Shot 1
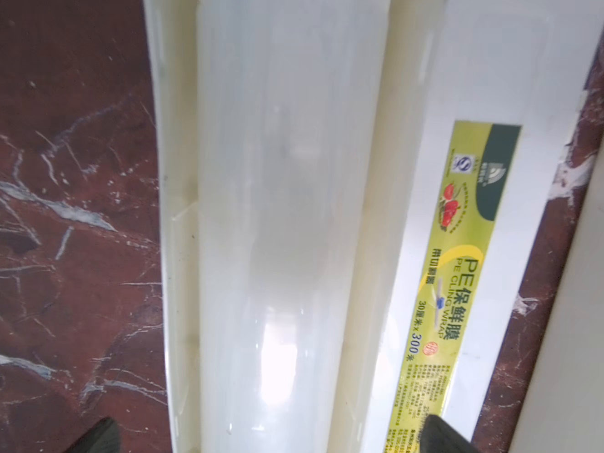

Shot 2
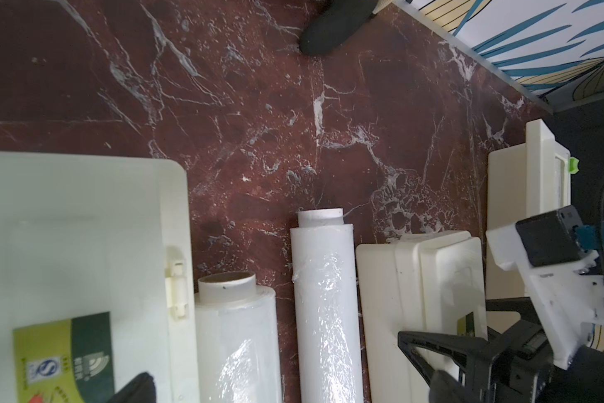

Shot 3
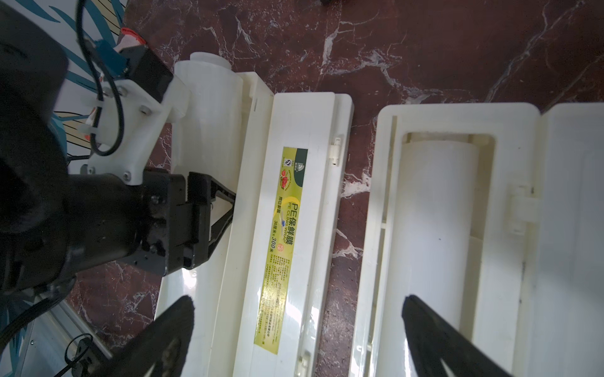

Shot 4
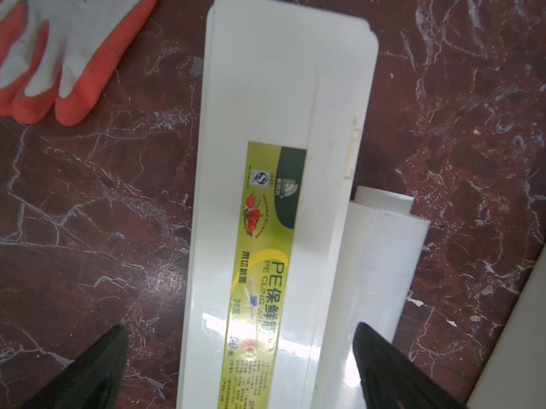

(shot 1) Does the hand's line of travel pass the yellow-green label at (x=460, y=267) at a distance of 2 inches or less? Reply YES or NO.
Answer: NO
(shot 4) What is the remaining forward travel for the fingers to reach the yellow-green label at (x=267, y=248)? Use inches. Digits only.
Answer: 1.4
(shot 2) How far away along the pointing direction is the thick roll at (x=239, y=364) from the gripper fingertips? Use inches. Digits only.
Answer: 2.2
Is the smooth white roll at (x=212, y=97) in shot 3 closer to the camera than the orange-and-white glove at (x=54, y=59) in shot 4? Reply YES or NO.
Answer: NO
